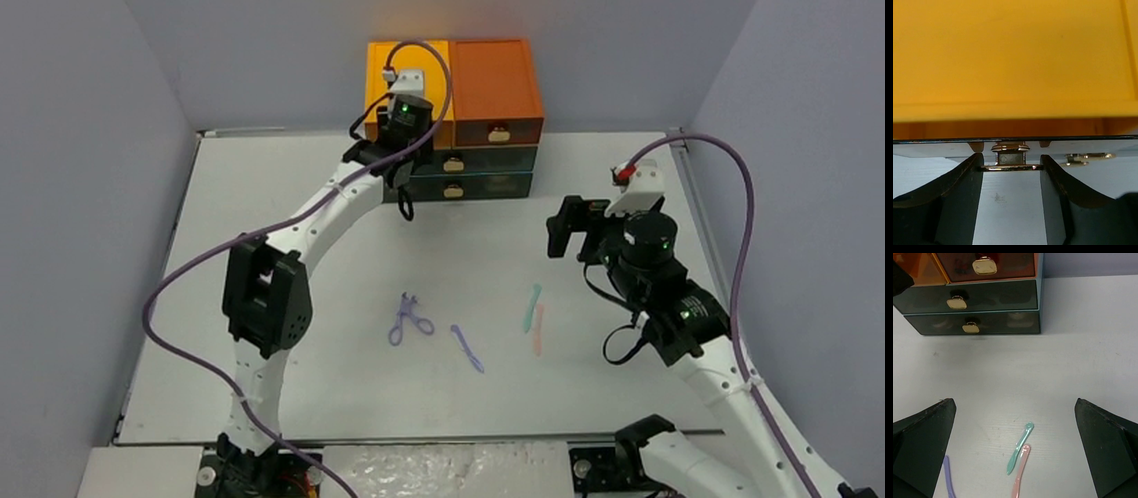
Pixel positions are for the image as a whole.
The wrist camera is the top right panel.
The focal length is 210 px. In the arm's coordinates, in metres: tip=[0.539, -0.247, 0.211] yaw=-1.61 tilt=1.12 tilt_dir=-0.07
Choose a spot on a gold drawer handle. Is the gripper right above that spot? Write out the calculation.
Gold drawer handle: at (1010, 159)
Going straight down, the gripper lands at: (1011, 158)
Gap right in the image ~ -0.001 m
Gap up in the image ~ -0.001 m
Image right, in the arm's axes = (cos(yaw), sin(yaw)) = (cos(-1.61), sin(-1.61)) = (-0.039, -0.999)
Image up, in the arm's axes = (-sin(yaw), cos(yaw)) = (0.999, -0.039)
Move = gap right * image right + gap up * image up = -0.001 * (-0.039, -0.999) + (-0.001) * (0.999, -0.039) = (-0.001, 0.001) m
Goal = tip + move = (0.539, -0.247) + (-0.001, 0.001) = (0.538, -0.246) m
Distance to move = sqrt((-0.001)**2 + 0.001**2) = 0.001 m
Lined up (within 0.02 m)? 0.001 < 0.02, so yes
